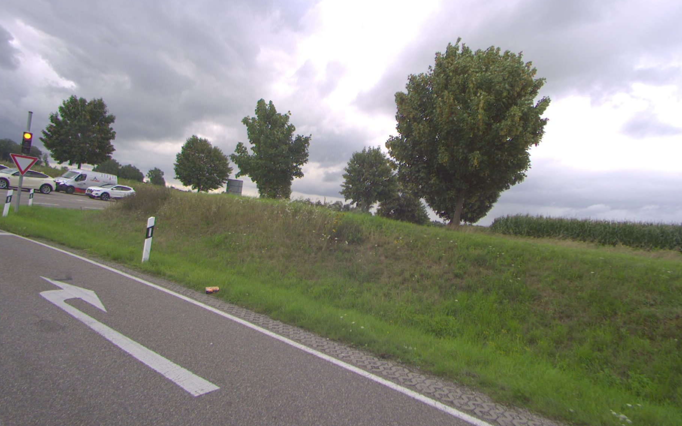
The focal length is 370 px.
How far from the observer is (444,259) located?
25.8 ft

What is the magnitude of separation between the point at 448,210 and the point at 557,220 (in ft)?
44.0

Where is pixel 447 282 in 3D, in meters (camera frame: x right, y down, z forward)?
(2.05, 1.29, 7.10)

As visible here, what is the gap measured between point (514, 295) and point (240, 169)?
61.2 feet

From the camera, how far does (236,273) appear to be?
896 centimetres

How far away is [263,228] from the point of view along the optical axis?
37.5 feet

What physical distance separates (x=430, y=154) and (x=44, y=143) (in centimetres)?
5017

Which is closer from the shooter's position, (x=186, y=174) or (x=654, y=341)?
(x=654, y=341)

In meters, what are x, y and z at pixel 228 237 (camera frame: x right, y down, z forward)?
(-3.43, 0.72, 11.35)

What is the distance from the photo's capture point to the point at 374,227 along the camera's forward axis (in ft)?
32.0

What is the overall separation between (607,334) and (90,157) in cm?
5473

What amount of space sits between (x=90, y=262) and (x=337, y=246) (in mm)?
5377

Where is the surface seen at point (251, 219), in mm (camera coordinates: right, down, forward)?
(-2914, 215, 12059)

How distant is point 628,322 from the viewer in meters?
5.30

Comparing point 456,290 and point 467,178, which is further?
point 467,178

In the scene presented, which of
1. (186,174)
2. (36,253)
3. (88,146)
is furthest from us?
(186,174)

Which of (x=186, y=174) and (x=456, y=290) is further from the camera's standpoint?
(x=186, y=174)

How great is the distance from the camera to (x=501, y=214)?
28125 millimetres

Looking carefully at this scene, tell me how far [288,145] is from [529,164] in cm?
1206

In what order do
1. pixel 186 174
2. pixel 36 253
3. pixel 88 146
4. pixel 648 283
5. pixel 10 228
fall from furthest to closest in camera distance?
pixel 186 174
pixel 88 146
pixel 10 228
pixel 36 253
pixel 648 283

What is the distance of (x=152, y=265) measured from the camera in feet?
25.9

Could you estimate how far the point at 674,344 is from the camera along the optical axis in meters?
4.81

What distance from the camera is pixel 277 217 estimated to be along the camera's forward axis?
11.9 m
